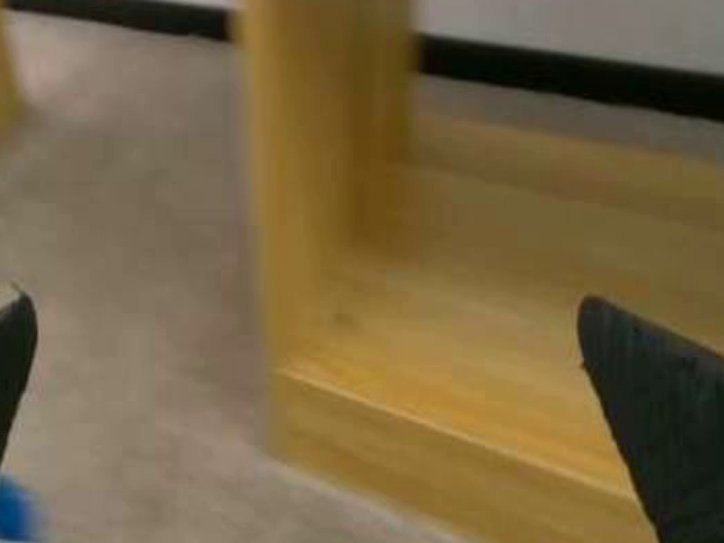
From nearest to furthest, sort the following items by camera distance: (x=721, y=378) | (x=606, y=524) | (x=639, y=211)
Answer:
(x=721, y=378), (x=606, y=524), (x=639, y=211)

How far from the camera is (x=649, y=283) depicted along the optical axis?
0.65m

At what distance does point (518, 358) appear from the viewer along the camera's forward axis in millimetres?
592

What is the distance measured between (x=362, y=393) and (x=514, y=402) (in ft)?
0.40

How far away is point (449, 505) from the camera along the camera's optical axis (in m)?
0.57

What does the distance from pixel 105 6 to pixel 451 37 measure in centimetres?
69.7

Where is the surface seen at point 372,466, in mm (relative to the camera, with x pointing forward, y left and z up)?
(583, -8, -129)

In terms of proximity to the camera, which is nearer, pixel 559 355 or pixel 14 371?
pixel 14 371

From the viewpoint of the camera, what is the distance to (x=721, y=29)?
0.97m

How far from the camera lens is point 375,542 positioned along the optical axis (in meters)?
0.58

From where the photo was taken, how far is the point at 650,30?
3.293 ft

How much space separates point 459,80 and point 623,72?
234 millimetres

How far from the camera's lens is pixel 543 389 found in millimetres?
568

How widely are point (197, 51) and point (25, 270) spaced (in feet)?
1.90

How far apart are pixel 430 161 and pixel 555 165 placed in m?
0.13

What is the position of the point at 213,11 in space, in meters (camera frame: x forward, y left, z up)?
(1.222, 0.276, 0.358)

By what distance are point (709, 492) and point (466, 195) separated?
2.183 ft

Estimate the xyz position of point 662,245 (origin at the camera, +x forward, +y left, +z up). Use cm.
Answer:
(68.8, -28.2, 1.7)

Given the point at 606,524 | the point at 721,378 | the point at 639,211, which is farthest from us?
the point at 639,211

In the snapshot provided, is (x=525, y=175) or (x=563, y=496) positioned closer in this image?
(x=563, y=496)

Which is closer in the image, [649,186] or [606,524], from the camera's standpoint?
[606,524]

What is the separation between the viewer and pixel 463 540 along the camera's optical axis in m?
0.58

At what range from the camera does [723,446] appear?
0.313 feet
